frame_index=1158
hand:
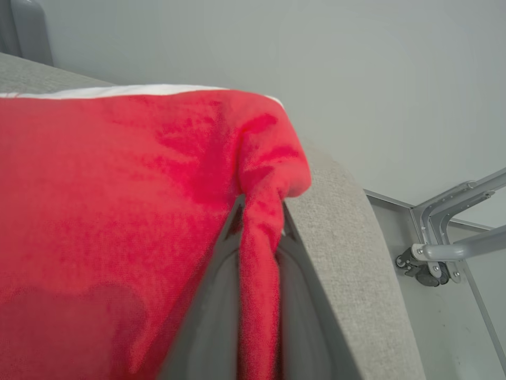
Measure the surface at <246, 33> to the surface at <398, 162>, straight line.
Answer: My estimate is 0.482 m.
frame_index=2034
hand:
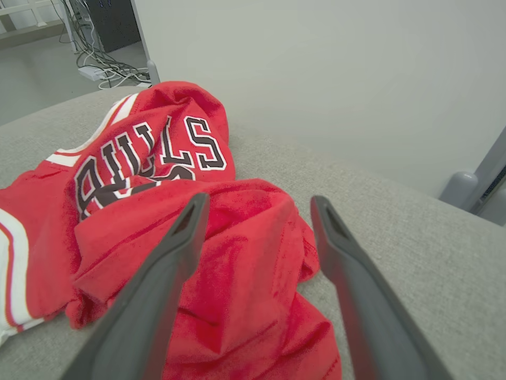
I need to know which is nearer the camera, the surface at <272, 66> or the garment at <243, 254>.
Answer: The garment at <243, 254>, by the look of it.
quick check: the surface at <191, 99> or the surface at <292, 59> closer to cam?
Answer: It looks like the surface at <191, 99> is nearer.
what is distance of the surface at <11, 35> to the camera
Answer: About 2.084 m from the camera.
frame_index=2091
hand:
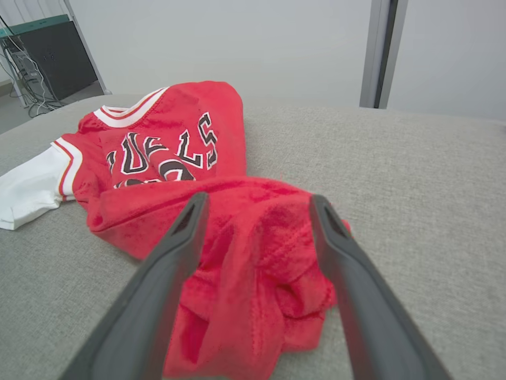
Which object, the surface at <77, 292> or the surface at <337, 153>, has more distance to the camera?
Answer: Probably the surface at <337, 153>.
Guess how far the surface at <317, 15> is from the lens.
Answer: Approximately 0.549 m.
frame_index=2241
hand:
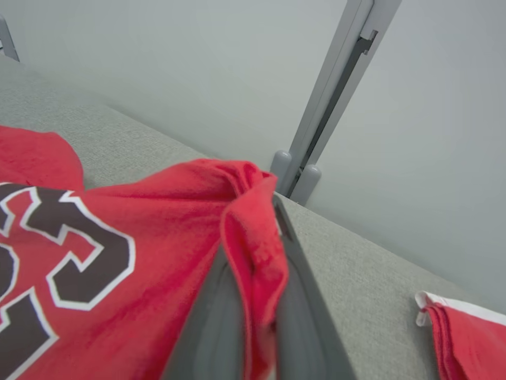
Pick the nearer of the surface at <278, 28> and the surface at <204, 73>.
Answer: the surface at <278, 28>
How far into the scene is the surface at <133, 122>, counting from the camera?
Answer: About 0.339 m from the camera.
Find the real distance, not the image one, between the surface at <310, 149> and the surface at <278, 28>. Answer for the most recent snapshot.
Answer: Straight line: 0.227 m.
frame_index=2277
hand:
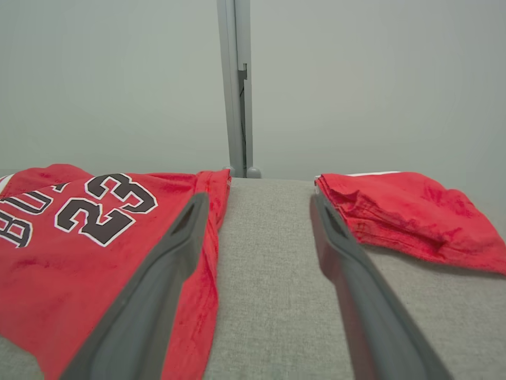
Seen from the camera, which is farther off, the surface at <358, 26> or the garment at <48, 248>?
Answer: It's the surface at <358, 26>.
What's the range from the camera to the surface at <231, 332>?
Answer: About 0.186 m.
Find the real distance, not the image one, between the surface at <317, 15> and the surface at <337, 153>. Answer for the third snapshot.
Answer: They're about 0.461 m apart.
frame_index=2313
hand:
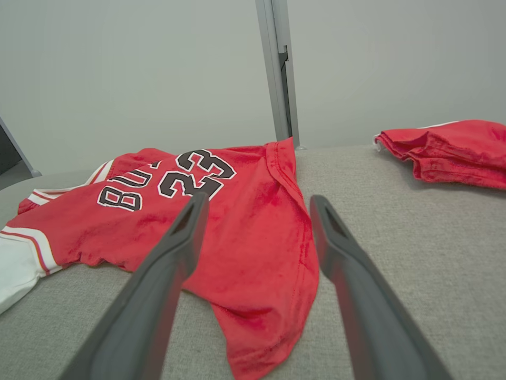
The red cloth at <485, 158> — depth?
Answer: Its depth is about 0.238 m.
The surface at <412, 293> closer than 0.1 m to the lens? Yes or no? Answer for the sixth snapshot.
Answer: No
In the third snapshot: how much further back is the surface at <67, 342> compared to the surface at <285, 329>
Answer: Around 0.022 m deeper.
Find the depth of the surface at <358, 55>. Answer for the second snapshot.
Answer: About 0.439 m from the camera.
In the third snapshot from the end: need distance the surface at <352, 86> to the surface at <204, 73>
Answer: Just about 0.296 m.
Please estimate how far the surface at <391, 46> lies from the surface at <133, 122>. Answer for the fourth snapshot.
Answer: It comes to 0.378 m.
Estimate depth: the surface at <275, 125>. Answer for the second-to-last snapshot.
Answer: Somewhere near 0.628 m.
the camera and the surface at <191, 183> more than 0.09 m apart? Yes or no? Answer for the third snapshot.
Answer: Yes
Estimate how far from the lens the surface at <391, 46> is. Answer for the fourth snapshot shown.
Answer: Its depth is about 0.359 m.
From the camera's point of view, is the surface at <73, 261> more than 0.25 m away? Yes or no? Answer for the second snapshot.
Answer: No
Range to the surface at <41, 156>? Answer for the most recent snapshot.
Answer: That's 0.958 m.
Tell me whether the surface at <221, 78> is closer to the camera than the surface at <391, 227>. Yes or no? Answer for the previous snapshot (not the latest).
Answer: No
